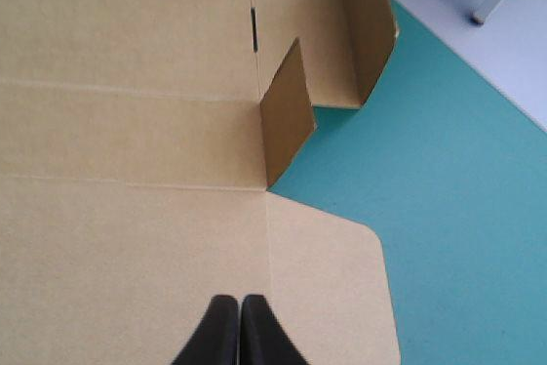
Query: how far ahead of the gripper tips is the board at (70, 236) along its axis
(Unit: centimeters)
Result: 23.0
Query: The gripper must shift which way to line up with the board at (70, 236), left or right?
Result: left
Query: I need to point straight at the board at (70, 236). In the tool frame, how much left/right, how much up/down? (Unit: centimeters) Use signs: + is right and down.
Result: (-12.5, 8.0)
